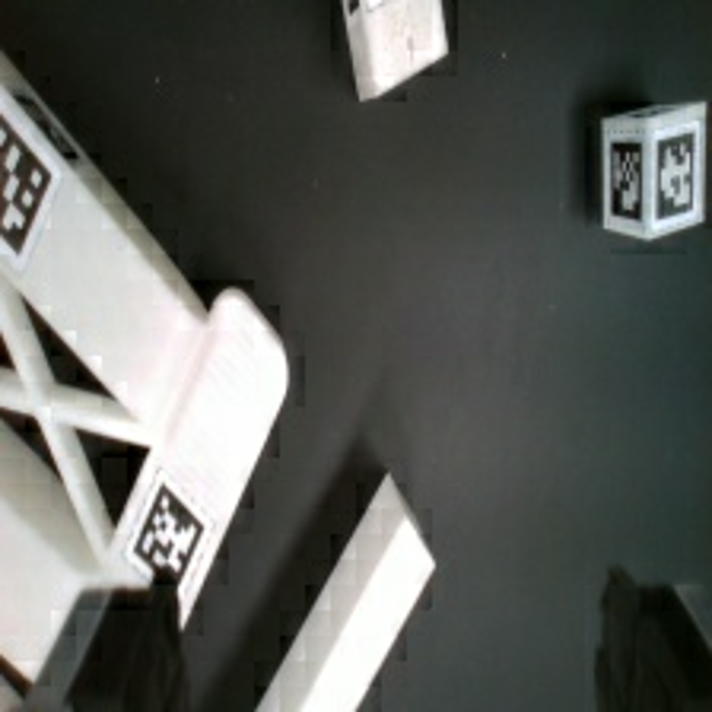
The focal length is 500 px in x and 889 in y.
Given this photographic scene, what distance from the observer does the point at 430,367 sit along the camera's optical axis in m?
0.25

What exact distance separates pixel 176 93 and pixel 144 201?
0.093ft

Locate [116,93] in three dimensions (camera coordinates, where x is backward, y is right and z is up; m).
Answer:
(-0.200, -0.097, 0.057)

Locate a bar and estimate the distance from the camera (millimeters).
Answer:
[357,599], 222 millimeters

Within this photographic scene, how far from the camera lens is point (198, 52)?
0.20 meters

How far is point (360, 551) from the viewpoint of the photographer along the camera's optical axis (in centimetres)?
23.6

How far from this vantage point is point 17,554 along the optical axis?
0.625ft

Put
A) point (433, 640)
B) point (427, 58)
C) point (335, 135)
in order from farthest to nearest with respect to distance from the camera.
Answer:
1. point (433, 640)
2. point (335, 135)
3. point (427, 58)

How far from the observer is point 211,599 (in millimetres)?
237

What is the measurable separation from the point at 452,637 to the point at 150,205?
7.55 inches

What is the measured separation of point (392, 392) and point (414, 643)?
8.0 centimetres

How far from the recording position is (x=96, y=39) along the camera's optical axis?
0.645 ft

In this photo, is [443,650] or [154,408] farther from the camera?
[443,650]

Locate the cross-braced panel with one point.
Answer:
(96,383)

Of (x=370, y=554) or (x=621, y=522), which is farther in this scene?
(x=621, y=522)

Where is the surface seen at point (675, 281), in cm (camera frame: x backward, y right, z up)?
(-27.0, 16.9, 2.1)

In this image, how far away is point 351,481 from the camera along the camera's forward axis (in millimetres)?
245

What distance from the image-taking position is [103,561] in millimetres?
203

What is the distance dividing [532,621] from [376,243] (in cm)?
15.1
